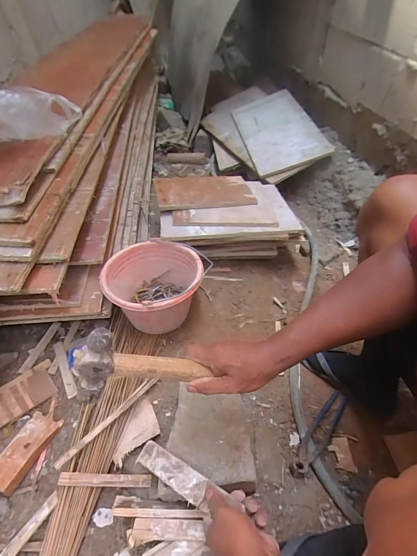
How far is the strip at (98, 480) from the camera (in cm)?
56.6
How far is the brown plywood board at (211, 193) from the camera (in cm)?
101.5
